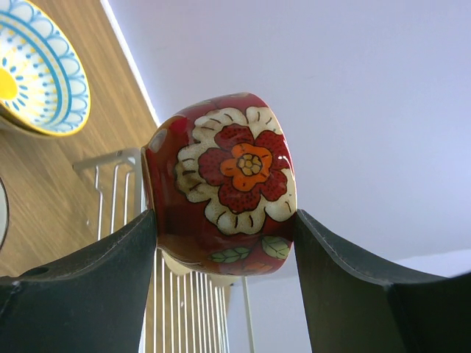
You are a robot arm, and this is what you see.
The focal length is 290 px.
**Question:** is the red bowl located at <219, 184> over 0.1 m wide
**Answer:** Nope

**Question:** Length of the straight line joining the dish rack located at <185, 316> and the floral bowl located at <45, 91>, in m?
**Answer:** 0.433 m

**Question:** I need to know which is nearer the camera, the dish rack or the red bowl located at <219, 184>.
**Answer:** The red bowl

